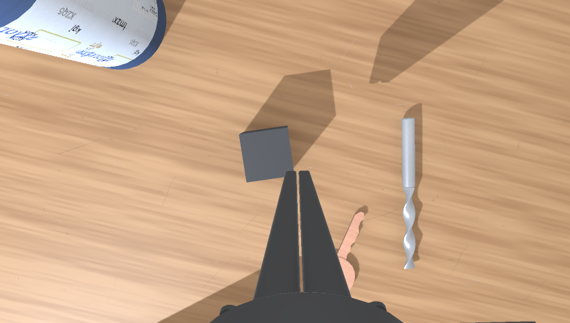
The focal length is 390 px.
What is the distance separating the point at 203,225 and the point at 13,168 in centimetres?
11.6

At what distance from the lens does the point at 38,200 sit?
0.232m

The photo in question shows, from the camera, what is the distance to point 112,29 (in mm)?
163

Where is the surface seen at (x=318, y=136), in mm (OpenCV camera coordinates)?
(19, -15, 227)

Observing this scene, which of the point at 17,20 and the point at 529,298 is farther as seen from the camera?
the point at 529,298

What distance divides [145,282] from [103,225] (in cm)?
4.3

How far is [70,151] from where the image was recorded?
0.748 feet

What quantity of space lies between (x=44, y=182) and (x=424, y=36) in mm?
236

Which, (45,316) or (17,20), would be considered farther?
(45,316)

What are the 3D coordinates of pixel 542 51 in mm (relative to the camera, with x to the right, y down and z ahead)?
(145, -62, 220)

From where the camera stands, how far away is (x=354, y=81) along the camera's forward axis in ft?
0.730

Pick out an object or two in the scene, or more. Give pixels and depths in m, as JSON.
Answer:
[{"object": "cube", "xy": [266, 153], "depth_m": 0.203}]

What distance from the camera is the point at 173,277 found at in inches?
9.37

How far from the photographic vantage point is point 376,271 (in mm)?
237

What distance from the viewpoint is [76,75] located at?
0.222 metres

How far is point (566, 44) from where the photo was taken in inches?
8.65

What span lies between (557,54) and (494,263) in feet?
0.413

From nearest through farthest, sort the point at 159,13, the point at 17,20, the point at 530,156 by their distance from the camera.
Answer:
the point at 17,20 → the point at 159,13 → the point at 530,156
